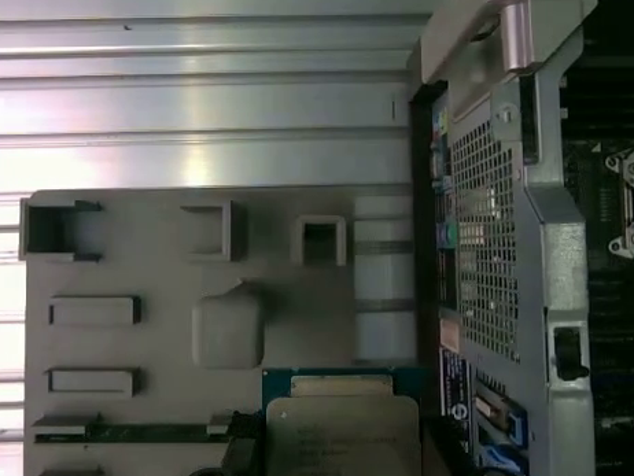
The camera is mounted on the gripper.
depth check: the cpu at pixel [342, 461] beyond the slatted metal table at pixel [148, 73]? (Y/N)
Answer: N
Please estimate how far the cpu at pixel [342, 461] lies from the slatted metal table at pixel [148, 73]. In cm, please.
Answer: 31
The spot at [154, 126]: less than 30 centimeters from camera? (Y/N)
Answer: N
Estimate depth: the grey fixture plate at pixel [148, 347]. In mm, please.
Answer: 359
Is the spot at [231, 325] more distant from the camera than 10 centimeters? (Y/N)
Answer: Y
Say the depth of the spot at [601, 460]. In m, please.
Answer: 0.36
